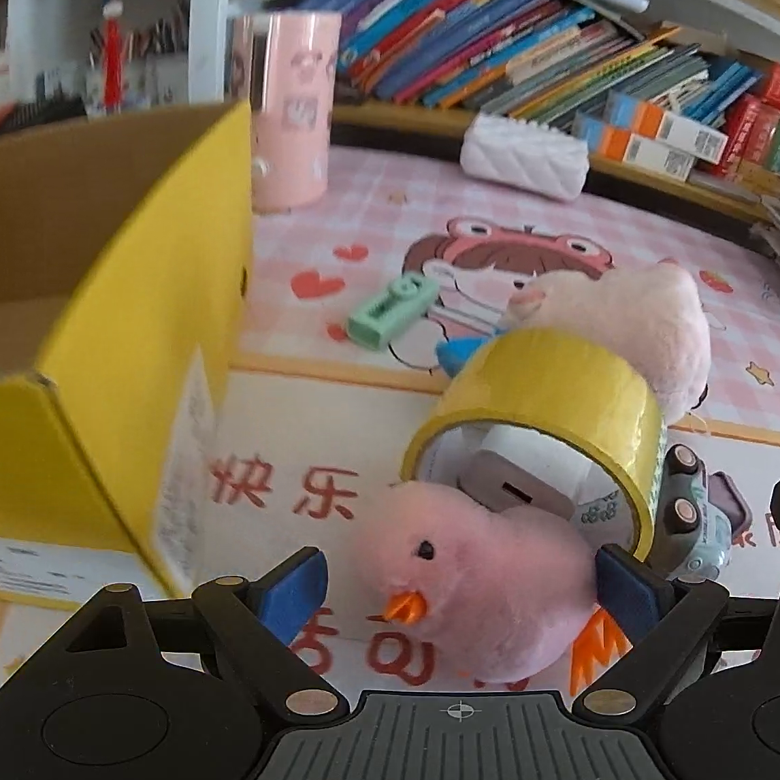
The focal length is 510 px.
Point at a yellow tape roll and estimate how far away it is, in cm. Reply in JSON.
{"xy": [557, 383], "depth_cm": 13.9}
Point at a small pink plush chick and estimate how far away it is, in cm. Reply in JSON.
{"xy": [500, 592], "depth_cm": 13.0}
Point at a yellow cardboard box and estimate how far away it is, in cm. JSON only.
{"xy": [84, 254], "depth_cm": 23.7}
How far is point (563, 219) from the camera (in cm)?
44.6
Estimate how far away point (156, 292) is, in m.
0.13
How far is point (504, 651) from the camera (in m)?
0.13
